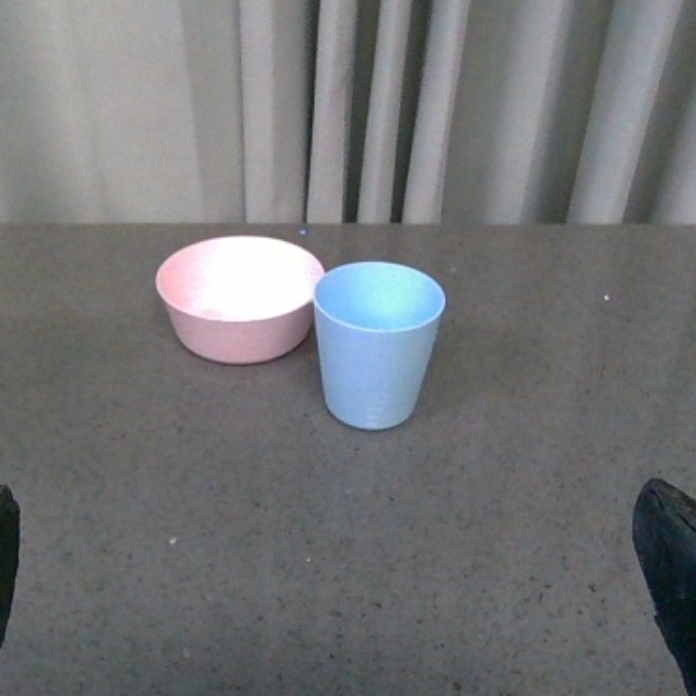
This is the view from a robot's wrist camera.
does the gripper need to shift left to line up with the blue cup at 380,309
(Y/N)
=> N.
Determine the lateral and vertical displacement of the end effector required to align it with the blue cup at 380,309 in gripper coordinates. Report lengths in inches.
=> Right by 2.6 in, down by 6.1 in.
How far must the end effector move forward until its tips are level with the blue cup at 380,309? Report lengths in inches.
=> Approx. 13.6 in.
